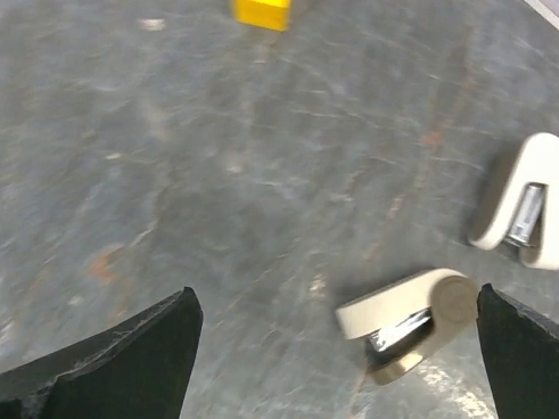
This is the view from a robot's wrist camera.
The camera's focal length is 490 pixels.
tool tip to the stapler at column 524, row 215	140 millimetres
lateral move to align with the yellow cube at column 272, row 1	left: 32 millimetres
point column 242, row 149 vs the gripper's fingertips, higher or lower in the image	higher
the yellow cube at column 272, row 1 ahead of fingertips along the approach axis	156 millimetres
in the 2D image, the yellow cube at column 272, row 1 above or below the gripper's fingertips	above
